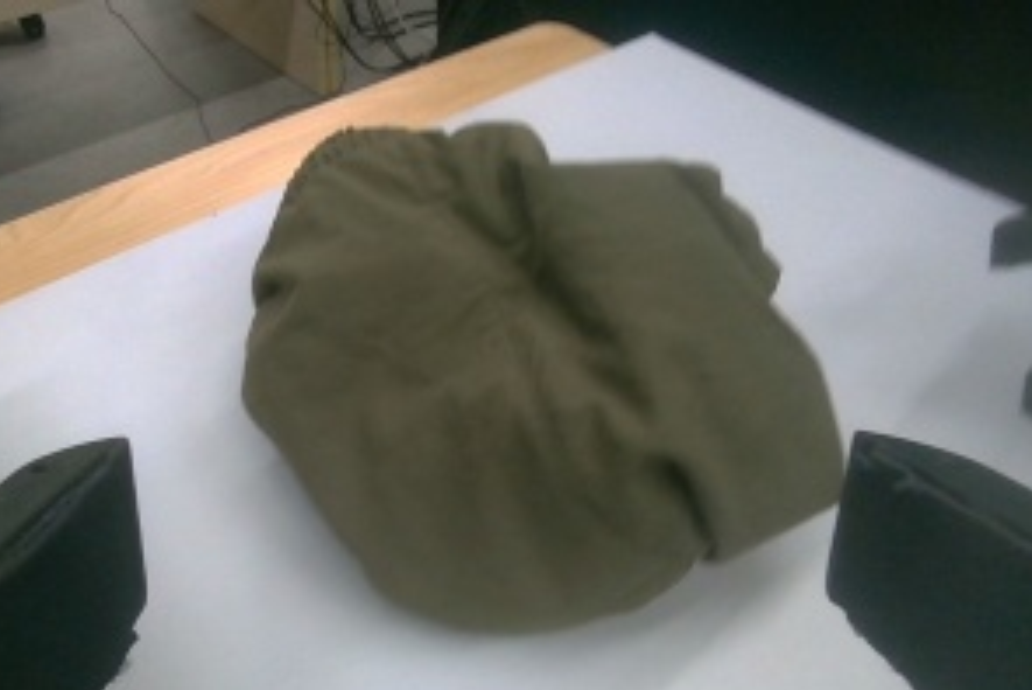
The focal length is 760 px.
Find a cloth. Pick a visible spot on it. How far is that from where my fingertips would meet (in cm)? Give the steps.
Where the fingertips would meet: at (470, 471), depth ≈ 11.4 cm
Cloth: at (529, 376), depth ≈ 24.5 cm
Ahead = object depth − fingertip depth = 24.5 − 11.4 = 13.1 cm
Right of the fingertips ≈ 3.0 cm
Down from the fingertips ≈ -2.2 cm
Straight-line distance = √(ahead² + right² + down²) = √(13.1² + 3.0² + (-2.2)²) = 13.6 cm
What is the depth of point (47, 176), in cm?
149.1
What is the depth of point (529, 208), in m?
0.269
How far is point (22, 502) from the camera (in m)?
0.076
